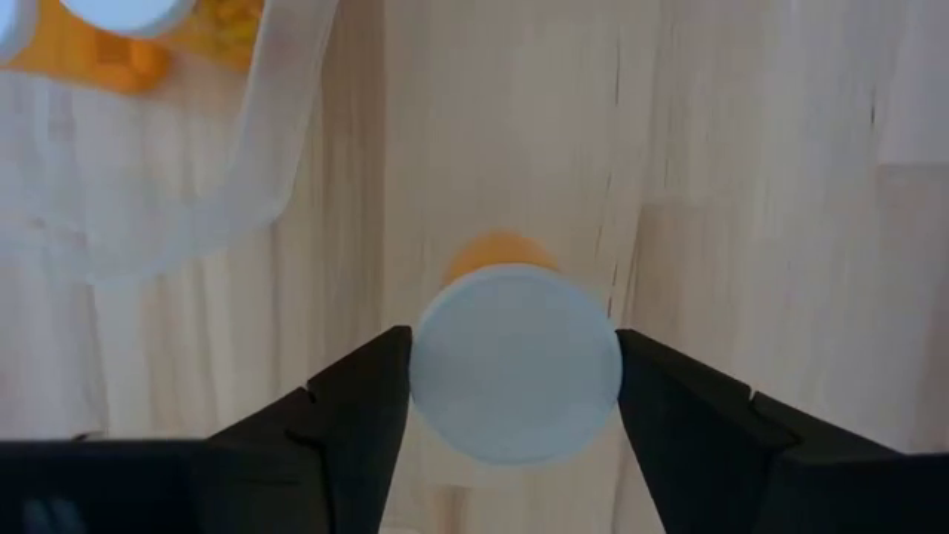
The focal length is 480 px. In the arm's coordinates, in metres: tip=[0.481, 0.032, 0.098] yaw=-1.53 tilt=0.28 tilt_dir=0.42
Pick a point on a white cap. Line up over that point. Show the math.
White cap: at (515, 364)
Where the gripper would land: (522, 355)
Offset right in the picture ≈ -0.001 m
Offset up in the picture ≈ 0.000 m
Picture right, in the arm's axes = (cos(yaw), sin(yaw)) = (cos(-1.53), sin(-1.53)) = (0.041, -0.999)
Picture up, in the arm's axes = (-sin(yaw), cos(yaw)) = (0.999, 0.041)
Move = offset right × picture right + offset up × picture up = -0.001 × (0.041, -0.999) + 0.000 × (0.999, 0.041) = (0.000, 0.001) m
Goal = tip + move = (0.481, 0.032) + (0.000, 0.001) = (0.481, 0.033) m
Distance to move = √(0.000² + 0.001²) = 0.001 m
Already lined up (within 0.02 m)? 0.001 < 0.02, so yes
